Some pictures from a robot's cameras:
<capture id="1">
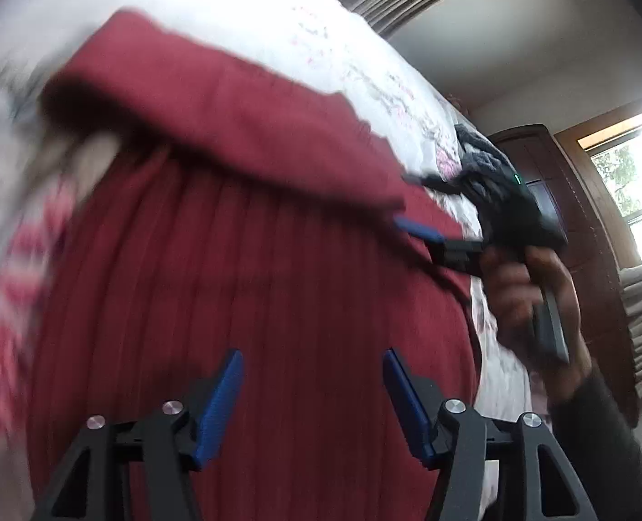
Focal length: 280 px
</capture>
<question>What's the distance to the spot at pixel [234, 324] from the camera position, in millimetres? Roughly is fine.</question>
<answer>About 133 mm.</answer>
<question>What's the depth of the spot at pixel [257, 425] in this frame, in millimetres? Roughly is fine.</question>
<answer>Depth: 120 mm.</answer>
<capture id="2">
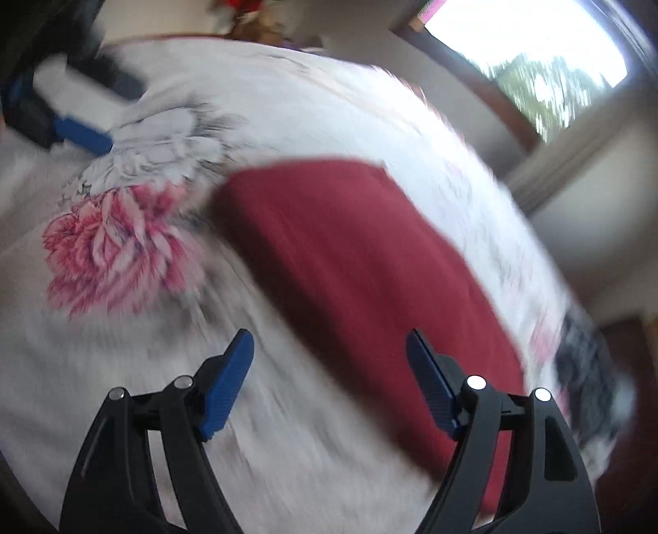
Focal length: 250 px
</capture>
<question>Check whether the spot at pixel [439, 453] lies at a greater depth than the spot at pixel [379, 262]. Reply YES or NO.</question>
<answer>NO</answer>
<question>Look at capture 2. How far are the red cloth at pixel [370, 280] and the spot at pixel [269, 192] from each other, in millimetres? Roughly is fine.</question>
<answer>Best guess: 114 mm.</answer>
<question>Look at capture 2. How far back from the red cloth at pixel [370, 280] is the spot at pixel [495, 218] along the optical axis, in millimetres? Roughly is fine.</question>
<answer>by 440 mm</answer>
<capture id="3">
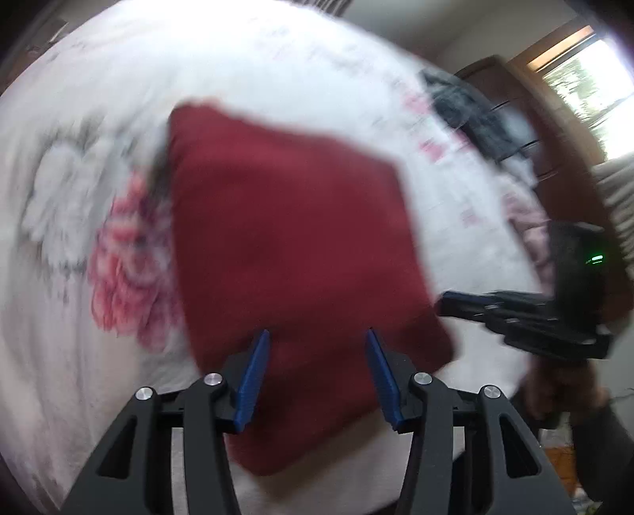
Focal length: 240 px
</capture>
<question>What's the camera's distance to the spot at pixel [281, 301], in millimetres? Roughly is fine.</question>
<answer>Roughly 141 mm from the viewpoint.</answer>
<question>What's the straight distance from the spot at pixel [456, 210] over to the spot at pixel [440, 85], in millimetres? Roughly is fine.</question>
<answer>Close to 810 mm.</answer>
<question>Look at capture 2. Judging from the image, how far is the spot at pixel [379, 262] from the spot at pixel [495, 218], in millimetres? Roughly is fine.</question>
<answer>About 655 mm apart.</answer>
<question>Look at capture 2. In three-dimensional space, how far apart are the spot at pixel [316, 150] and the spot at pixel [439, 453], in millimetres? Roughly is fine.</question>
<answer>I'd say 351 mm.</answer>
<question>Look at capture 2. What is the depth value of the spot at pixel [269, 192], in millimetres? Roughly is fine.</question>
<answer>Close to 198 mm.</answer>
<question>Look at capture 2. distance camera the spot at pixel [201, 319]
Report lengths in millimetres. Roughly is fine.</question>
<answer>Maybe 131 mm.</answer>
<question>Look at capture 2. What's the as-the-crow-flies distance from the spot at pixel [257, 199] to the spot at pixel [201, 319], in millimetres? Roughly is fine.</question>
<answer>Estimated: 104 mm.</answer>
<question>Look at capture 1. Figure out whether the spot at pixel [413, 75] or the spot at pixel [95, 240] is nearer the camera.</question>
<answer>I'd say the spot at pixel [95, 240].</answer>
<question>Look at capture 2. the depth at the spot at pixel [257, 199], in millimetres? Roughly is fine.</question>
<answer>It's roughly 189 mm from the lens.</answer>
